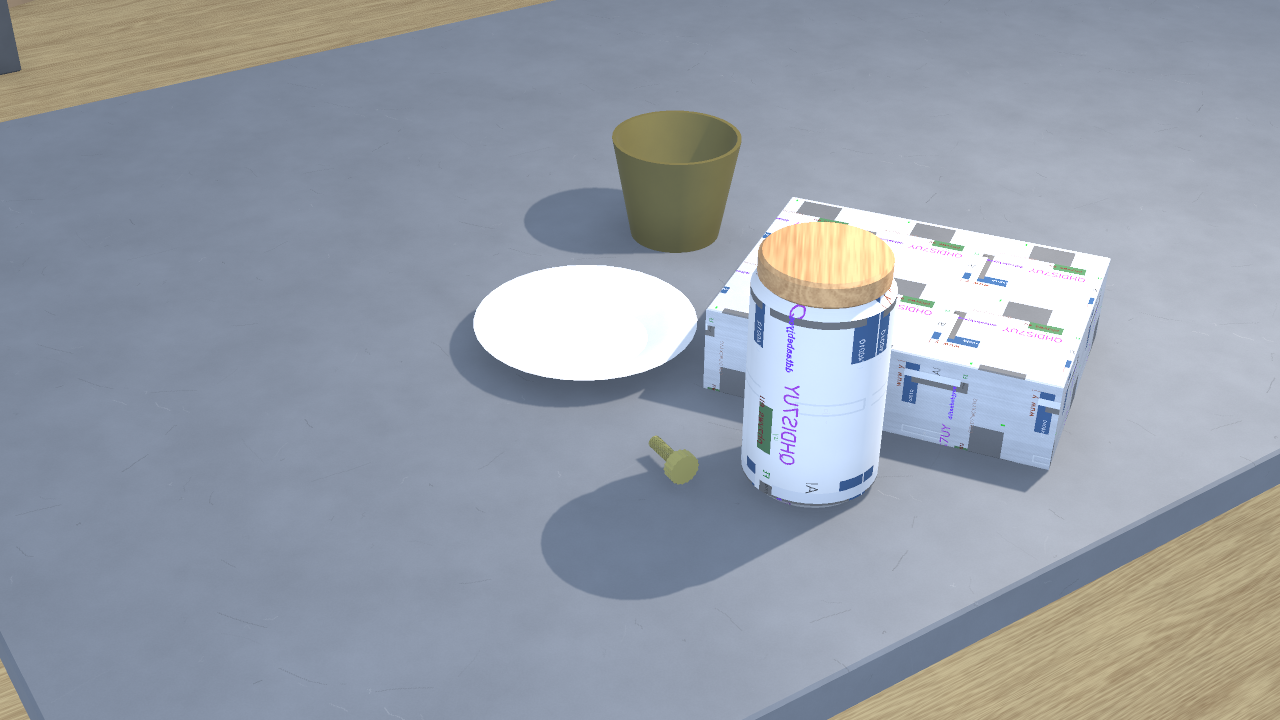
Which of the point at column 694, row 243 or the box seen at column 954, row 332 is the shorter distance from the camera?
the box seen at column 954, row 332

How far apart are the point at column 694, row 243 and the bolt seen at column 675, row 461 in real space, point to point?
11.0 inches

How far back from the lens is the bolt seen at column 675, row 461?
35.6 inches

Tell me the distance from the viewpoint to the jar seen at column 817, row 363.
33.1 inches

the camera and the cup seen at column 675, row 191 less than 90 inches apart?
yes

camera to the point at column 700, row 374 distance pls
39.9 inches

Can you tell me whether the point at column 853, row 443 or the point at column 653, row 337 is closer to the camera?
the point at column 853, row 443

